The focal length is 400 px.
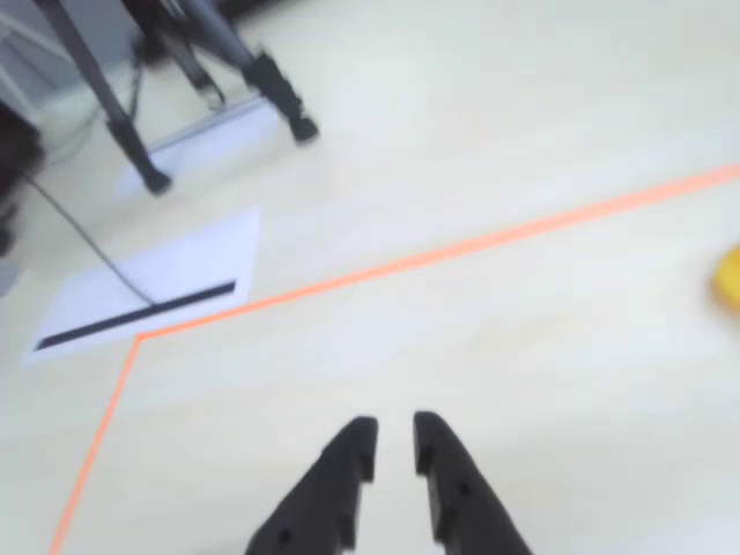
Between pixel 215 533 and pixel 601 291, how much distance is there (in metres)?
0.34

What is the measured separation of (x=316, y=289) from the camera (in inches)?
16.58

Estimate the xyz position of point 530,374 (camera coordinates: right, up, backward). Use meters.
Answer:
(0.137, -0.050, -0.286)

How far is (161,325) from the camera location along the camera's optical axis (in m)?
0.47

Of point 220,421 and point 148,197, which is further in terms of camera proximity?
point 148,197

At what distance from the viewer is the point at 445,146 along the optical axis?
48.0 cm

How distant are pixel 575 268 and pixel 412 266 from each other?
137 millimetres

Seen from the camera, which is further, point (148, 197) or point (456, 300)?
point (148, 197)

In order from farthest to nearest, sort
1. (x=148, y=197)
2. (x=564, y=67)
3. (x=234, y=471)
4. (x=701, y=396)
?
1. (x=148, y=197)
2. (x=564, y=67)
3. (x=234, y=471)
4. (x=701, y=396)

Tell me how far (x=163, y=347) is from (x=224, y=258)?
130 mm

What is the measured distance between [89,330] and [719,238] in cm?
65.0

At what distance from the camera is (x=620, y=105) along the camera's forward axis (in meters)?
0.42

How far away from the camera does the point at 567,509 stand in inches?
8.75

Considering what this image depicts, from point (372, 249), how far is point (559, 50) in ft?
1.22

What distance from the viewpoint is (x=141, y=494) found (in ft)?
1.13

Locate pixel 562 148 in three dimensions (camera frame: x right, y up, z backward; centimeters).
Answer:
(23.1, 16.0, -41.5)

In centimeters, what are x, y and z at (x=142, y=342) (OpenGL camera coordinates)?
(-23.0, -4.6, -47.4)

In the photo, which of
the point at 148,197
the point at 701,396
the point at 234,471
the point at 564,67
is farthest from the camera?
the point at 148,197

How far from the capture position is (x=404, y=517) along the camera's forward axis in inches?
9.99

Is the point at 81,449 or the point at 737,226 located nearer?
the point at 737,226

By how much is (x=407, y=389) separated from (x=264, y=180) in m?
0.39

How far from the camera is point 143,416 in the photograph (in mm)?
401

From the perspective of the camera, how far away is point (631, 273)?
0.31m
